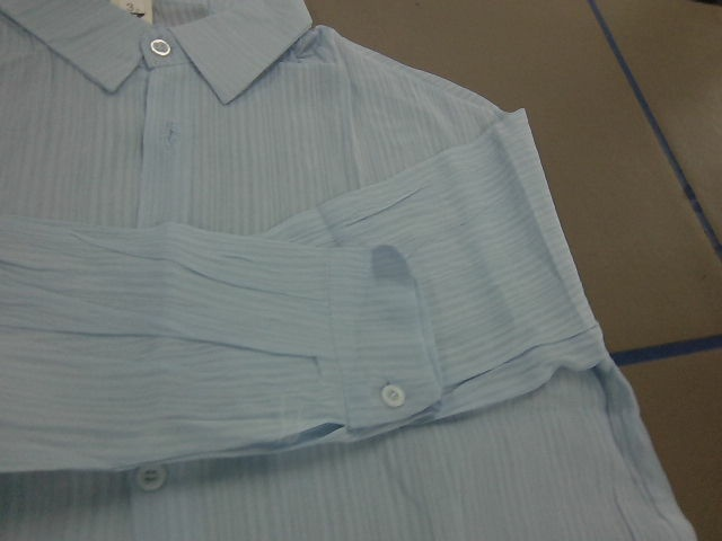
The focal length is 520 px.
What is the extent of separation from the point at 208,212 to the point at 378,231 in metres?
0.103

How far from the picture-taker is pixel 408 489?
0.867 feet

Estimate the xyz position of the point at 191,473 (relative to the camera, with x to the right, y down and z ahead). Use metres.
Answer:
(-0.077, 0.090, 0.236)

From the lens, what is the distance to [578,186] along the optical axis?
1.341ft

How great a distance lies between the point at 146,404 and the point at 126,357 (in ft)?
0.080

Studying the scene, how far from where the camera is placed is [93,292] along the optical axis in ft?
0.844

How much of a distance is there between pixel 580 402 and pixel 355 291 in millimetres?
154

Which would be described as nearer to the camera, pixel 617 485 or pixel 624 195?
pixel 617 485

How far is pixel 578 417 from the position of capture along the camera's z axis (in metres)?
0.316

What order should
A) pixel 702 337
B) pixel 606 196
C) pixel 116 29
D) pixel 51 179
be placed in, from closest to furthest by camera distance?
1. pixel 51 179
2. pixel 116 29
3. pixel 702 337
4. pixel 606 196

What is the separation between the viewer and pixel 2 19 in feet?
1.008

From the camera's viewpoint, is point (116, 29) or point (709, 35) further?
point (709, 35)

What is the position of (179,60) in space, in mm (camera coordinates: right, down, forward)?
(-116, -137, 336)

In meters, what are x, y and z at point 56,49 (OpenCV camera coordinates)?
(-0.181, -0.133, 0.309)

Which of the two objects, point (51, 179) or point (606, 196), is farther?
point (606, 196)

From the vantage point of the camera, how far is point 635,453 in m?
0.314

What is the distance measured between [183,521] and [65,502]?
0.048m

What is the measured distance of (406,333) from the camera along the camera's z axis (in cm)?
30.2

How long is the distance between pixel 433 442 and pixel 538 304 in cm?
12.3

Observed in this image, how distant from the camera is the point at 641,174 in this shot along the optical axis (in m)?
0.441

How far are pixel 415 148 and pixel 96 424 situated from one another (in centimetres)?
26.0

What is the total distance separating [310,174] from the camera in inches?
13.03

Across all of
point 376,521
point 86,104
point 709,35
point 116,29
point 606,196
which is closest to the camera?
point 376,521
